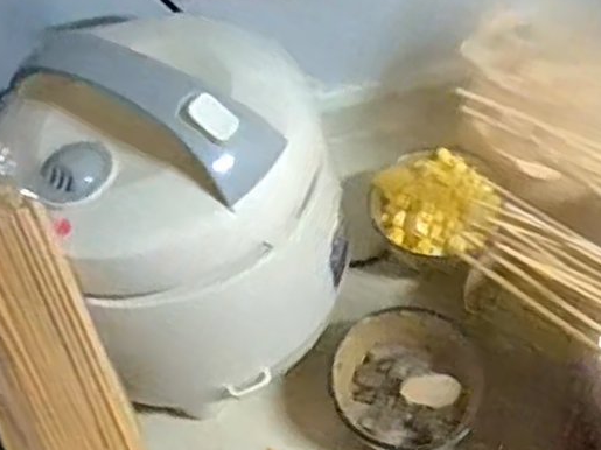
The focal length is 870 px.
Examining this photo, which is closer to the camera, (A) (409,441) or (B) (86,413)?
(B) (86,413)

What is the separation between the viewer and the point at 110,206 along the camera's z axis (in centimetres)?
50.3

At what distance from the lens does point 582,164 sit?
1.908ft

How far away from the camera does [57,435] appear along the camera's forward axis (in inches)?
19.92

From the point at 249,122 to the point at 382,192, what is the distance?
0.20m

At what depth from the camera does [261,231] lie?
50.6 centimetres

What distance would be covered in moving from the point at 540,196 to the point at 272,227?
0.29 meters

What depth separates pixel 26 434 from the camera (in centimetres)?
50.3

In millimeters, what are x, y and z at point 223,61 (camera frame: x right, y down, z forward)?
(-49, -103, 569)

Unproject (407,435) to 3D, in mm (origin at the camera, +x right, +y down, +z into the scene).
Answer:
(75, 148, 597)

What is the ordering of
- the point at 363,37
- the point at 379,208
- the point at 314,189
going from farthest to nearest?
the point at 363,37, the point at 379,208, the point at 314,189

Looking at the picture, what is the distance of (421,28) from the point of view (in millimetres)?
785

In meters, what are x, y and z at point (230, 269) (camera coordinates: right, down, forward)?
(-0.041, 0.027, 0.511)

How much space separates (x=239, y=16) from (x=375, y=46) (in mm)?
135

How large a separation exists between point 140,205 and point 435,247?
24.6 centimetres

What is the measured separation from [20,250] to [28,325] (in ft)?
0.14

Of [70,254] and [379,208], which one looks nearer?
[70,254]

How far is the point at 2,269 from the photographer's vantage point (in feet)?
1.57

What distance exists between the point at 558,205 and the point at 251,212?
321mm

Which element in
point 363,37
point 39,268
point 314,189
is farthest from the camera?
point 363,37

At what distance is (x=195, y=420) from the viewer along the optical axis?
644 millimetres

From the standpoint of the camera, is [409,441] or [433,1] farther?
[433,1]

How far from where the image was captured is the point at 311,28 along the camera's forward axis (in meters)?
0.76
